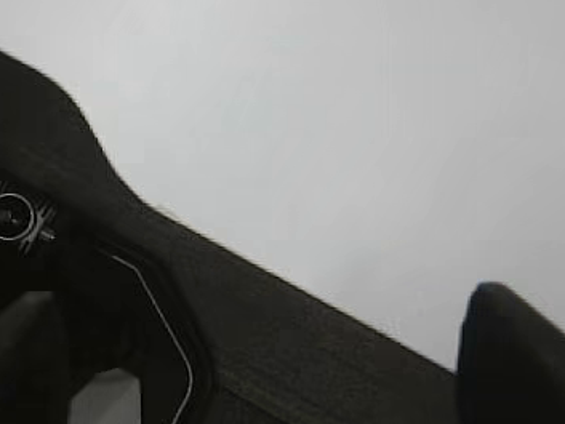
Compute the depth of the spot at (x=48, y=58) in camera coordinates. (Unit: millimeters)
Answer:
277 millimeters
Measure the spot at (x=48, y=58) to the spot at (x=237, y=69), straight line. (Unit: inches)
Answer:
2.6 inches
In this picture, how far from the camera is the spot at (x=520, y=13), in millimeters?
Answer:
283 millimeters
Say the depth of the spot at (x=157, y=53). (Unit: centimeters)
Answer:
27.8 centimeters
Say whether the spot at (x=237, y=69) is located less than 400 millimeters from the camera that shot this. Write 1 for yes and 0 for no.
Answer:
1
